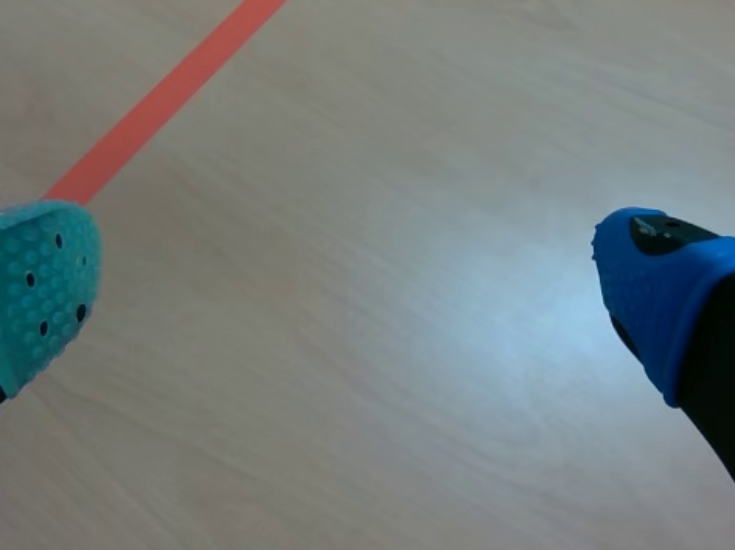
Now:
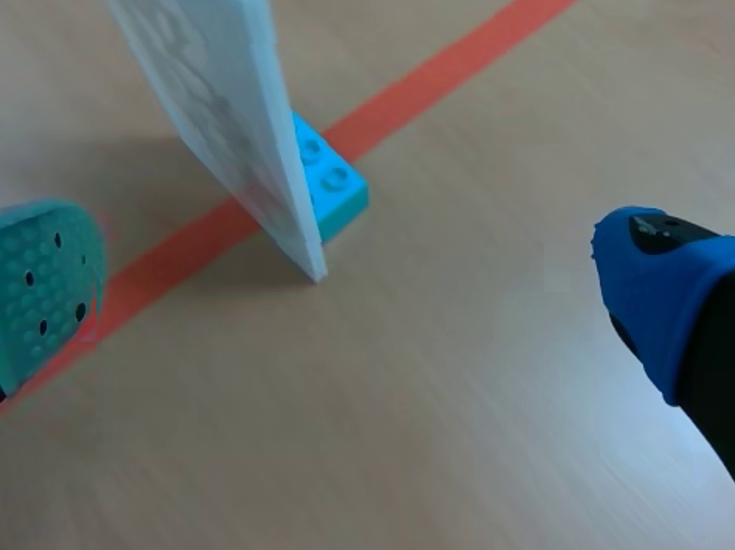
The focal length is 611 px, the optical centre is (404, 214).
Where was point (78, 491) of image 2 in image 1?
[33, 393]
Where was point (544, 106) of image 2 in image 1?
[322, 36]
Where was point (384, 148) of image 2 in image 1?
[209, 89]
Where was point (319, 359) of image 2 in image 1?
[201, 246]
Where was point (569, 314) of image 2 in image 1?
[373, 170]
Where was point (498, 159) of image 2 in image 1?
[297, 79]
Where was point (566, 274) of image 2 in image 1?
[365, 145]
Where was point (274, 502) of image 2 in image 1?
[196, 349]
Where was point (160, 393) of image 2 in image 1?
hidden
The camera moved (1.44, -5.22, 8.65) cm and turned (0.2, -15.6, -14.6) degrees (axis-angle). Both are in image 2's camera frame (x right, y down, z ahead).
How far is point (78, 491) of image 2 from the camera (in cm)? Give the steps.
Match in image 1: (33, 393)
Lens distortion: small
Without the rotation = (33, 393) rotated by (-0.2, 15.6, 14.6) degrees = (203, 306)
Disparity in y = 306 - 491 = -185 px
Pixels from centre = 306 - 214 = 92 px
Depth = (focal length * move down - pixels from centre * move ahead) / disparity = (611 * (-5.22) - 92 * 8.65) / (-185) = (-3189.42 - 795.8) / (-185) = -3985.22 / (-185) = 21.5 cm
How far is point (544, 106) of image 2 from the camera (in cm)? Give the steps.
Match in image 1: (322, 36)
Lens distortion: small
Without the rotation = (322, 36) rotated by (-0.2, 15.6, 14.6) degrees = (536, 43)
Disparity in y = 43 - 106 = -63 px
Pixels from centre = 43 - 214 = -171 px
Depth = (focal length * move down - pixels from centre * move ahead) / disparity = (611 * (-5.22) - (-171) * 8.65) / (-63) = (-3189.42 - (-1479.15)) / (-63) = -1710.27 / (-63) = 27.1 cm
